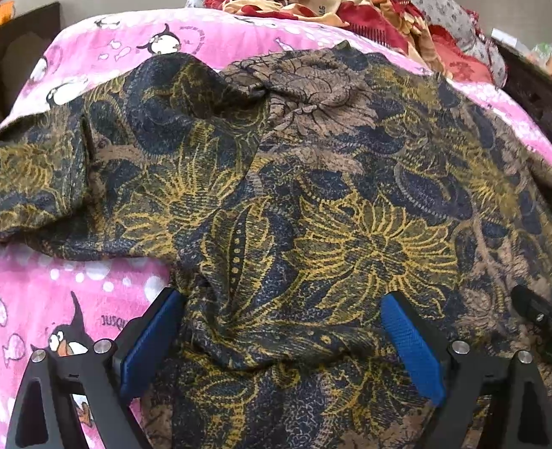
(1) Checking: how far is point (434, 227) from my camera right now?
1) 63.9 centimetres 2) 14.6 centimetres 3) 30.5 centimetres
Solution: 2
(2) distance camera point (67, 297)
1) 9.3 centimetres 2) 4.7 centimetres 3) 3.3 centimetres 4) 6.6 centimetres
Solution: 1
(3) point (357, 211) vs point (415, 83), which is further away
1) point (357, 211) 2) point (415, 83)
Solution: 2
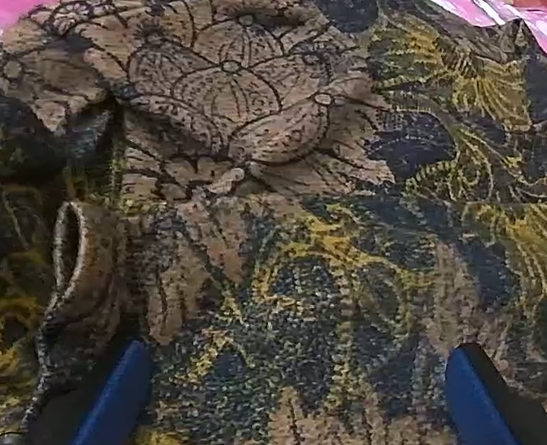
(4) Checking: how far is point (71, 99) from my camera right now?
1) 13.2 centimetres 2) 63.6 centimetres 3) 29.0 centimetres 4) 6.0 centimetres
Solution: 1
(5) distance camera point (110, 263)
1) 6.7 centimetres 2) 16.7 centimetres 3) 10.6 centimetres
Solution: 3
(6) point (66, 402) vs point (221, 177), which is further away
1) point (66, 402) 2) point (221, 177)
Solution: 2
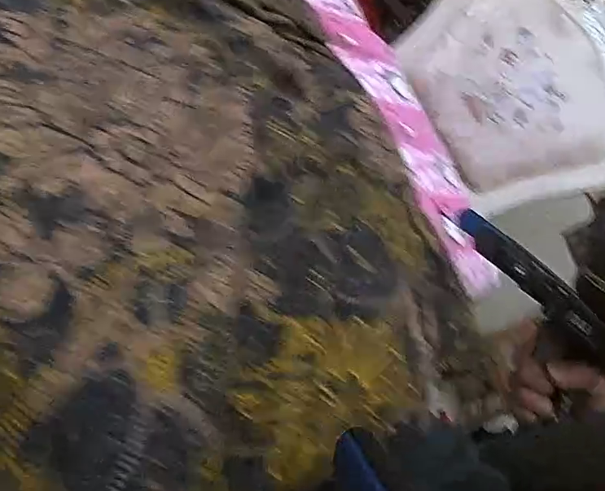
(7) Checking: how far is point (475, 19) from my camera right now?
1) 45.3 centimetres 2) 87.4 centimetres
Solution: 2
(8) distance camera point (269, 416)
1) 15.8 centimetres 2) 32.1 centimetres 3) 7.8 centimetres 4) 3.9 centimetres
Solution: 1
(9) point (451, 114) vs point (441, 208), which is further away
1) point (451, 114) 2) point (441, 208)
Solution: 1
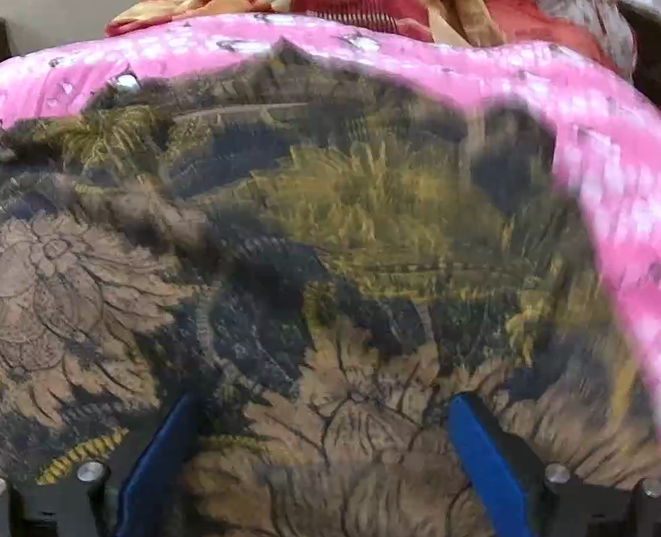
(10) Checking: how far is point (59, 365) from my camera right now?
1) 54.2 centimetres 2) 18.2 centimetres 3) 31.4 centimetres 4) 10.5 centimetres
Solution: 4
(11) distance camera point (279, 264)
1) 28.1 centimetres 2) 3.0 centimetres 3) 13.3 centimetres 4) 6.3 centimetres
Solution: 3
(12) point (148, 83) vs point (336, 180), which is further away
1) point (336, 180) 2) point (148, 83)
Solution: 2
